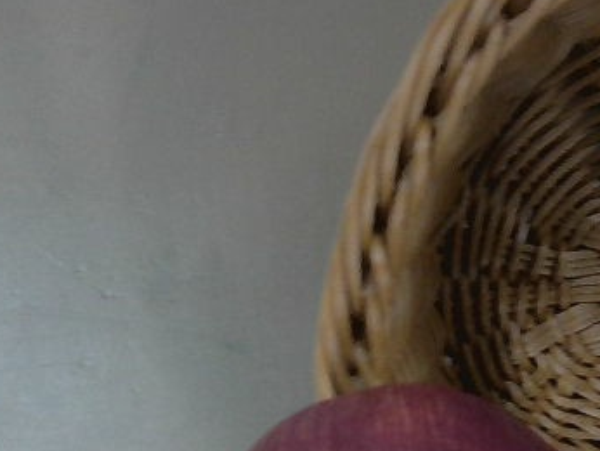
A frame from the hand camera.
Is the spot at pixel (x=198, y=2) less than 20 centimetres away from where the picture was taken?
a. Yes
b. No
b. No

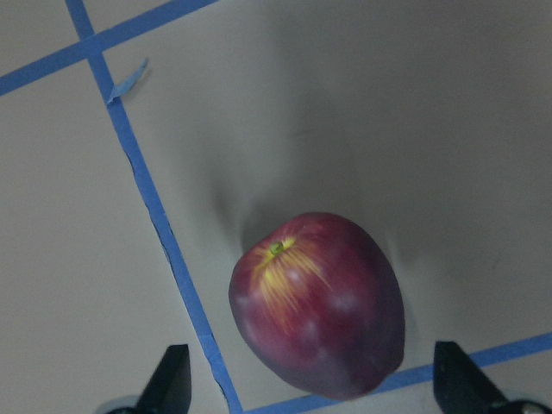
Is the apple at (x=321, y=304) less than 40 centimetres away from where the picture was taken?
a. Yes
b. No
a. Yes

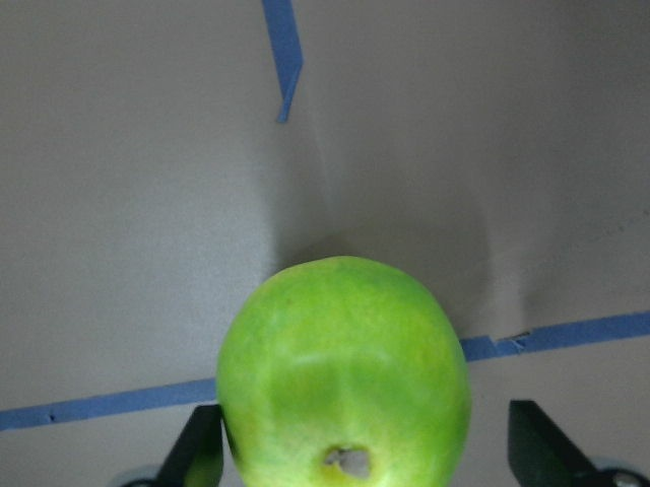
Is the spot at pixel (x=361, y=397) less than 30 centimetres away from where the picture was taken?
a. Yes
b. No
a. Yes

